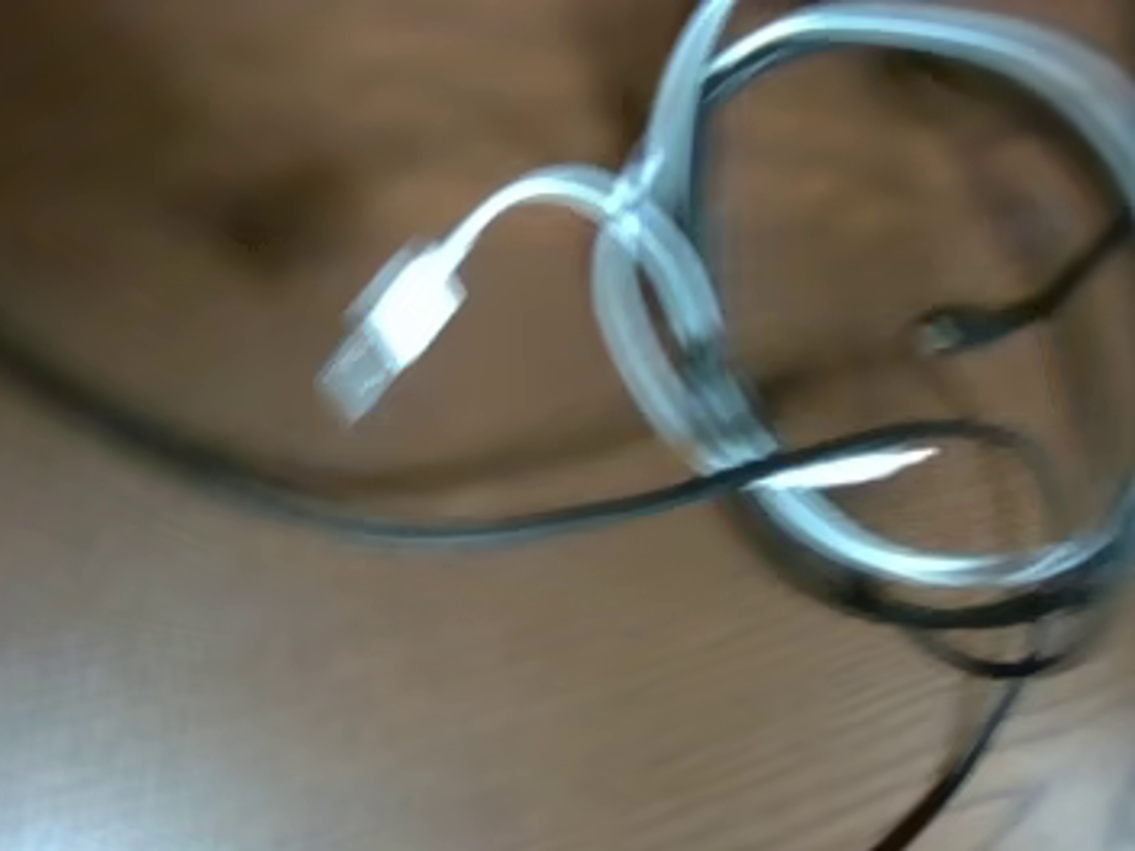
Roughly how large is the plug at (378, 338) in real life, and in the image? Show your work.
True span ≈ 4.1 cm
Opposite edges: (327, 399), (452, 252)
Span in the image = √((452 − 327)² + (399 − 252)²) = 193 px
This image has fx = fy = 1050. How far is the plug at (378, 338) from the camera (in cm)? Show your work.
Depth = focal length × true span ÷ span in the image = 1050 × 4.1 ÷ 193 = 22.3 cm
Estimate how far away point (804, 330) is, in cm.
27.0
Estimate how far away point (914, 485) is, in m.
0.30
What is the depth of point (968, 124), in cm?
29.9
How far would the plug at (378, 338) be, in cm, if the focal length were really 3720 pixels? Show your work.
Depth = focal length × true span ÷ span in the image = 3720 × 4.1 ÷ 193 = 79.0 cm
